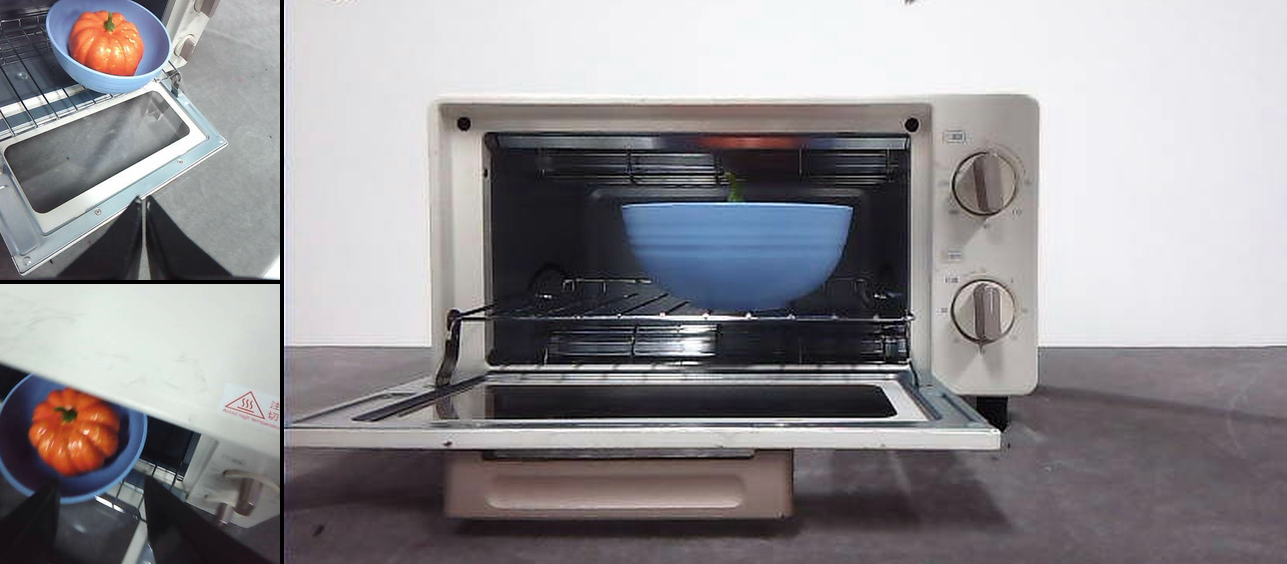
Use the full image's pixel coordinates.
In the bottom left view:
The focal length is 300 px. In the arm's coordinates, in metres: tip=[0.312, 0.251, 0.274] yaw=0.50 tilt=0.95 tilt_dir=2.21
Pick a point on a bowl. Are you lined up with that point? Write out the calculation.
Bowl: at (13, 456)
Going straight down, the gripper lands at: (139, 555)
Error right in the picture ≈ -0.098 m
Error up in the picture ≈ 0.068 m
Picture right, in the arm's axes = (cos(yaw), sin(yaw)) = (cos(0.50), sin(0.50)) = (0.878, 0.479)
Picture up, in the arm's axes = (-sin(yaw), cos(yaw)) = (-0.479, 0.878)
Move = error right × picture right + error up × picture up = -0.098 × (0.878, 0.479) + 0.068 × (-0.479, 0.878) = (-0.119, 0.013) m
Target = tip + move = (0.312, 0.251) + (-0.119, 0.013) = (0.193, 0.264) m
Distance to move = √((-0.119)² + 0.013²) = 0.120 m
Lined up (within 0.02 m)? 0.120 ≥ 0.02, so no
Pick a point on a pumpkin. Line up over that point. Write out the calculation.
Pumpkin: at (75, 429)
Going straight down, the gripper lands at: (139, 555)
Error right in the picture ≈ -0.040 m
Error up in the picture ≈ 0.082 m
Picture right, in the arm's axes = (cos(yaw), sin(yaw)) = (cos(0.50), sin(0.50)) = (0.878, 0.479)
Picture up, in the arm's axes = (-sin(yaw), cos(yaw)) = (-0.479, 0.878)
Move = error right × picture right + error up × picture up = -0.040 × (0.878, 0.479) + 0.082 × (-0.479, 0.878) = (-0.074, 0.053) m
Target = tip + move = (0.312, 0.251) + (-0.074, 0.053) = (0.238, 0.304) m
Distance to move = √((-0.074)² + 0.053²) = 0.091 m
Lined up before the move (within 0.02 m)? 0.091 ≥ 0.02, so no
